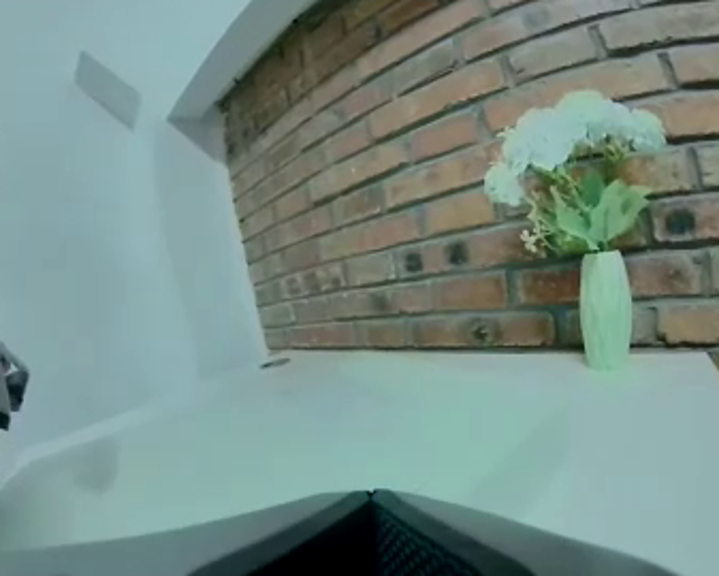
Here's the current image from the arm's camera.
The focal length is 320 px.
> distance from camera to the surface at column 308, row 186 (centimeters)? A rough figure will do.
66
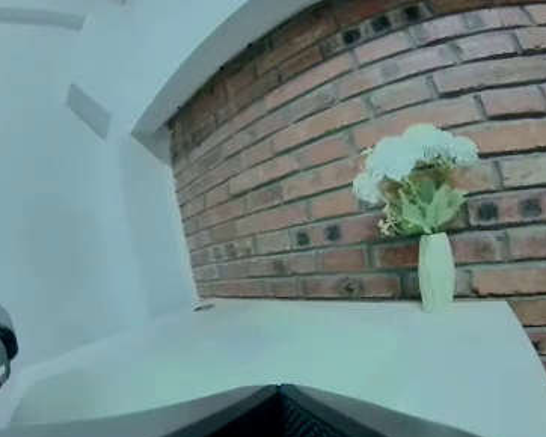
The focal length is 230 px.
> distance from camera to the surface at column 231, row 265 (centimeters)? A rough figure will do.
68
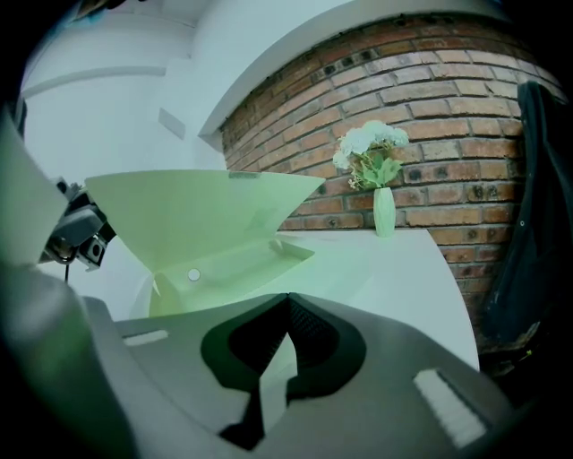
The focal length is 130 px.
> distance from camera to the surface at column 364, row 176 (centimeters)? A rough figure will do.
27
